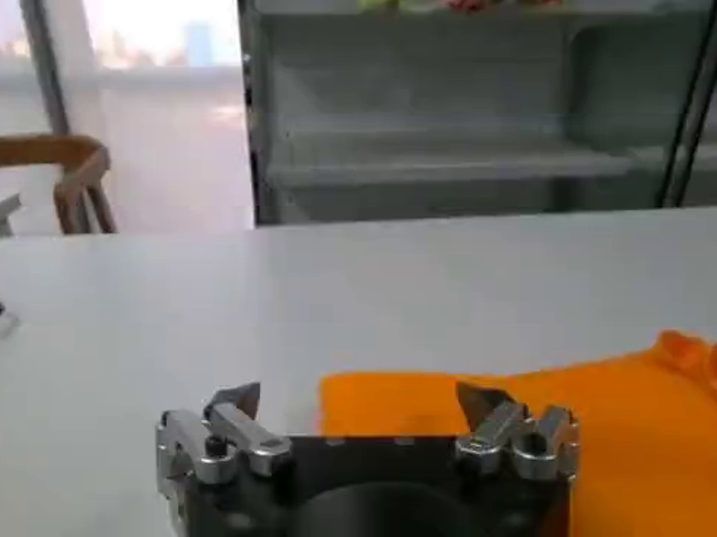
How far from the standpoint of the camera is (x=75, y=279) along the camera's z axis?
45.2 centimetres

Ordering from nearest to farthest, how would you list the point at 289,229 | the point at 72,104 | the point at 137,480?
the point at 137,480 → the point at 289,229 → the point at 72,104

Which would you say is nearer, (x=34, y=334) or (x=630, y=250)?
(x=34, y=334)

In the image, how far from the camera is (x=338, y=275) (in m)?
0.46

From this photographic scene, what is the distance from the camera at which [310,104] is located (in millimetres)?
1407

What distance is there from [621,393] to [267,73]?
1.29 metres

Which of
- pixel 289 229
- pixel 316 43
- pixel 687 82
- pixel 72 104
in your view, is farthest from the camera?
pixel 72 104

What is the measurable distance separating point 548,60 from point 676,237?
3.517 ft

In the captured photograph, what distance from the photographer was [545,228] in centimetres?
58.5

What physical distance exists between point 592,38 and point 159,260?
4.477ft

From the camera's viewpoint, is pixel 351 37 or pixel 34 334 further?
pixel 351 37

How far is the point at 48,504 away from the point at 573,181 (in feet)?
5.10

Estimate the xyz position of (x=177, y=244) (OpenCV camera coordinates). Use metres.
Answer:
(-0.206, -0.027, 0.537)

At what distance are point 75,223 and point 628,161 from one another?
4.460 ft

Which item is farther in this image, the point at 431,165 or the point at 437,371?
the point at 431,165

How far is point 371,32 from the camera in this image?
1.35 meters

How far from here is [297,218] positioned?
1.50 m

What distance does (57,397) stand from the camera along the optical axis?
0.964 feet

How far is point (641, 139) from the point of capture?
120.8 centimetres

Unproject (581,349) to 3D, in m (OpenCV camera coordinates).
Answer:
(0.160, 0.058, 0.354)

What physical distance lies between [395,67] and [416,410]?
4.256ft

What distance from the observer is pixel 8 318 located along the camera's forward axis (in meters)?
0.38

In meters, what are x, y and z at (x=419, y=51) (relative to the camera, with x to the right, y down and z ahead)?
(0.172, -0.616, 1.387)
